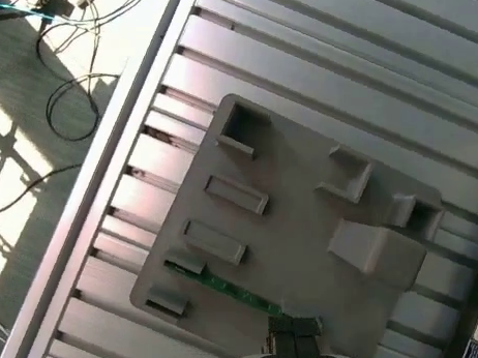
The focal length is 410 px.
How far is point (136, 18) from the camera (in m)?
1.226
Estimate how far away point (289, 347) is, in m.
0.137
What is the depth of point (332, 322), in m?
0.362
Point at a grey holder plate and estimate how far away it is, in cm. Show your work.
Location: (303, 222)
Endpoints: (175, 197), (395, 300)
Span in pixels = √((395 - 175)² + (300 - 197)²) = 243 px
Actual span ≈ 21.7 cm
Depth = focal length · actual span / span in pixels = 410 · 21.7 / 243 = 36.6 cm
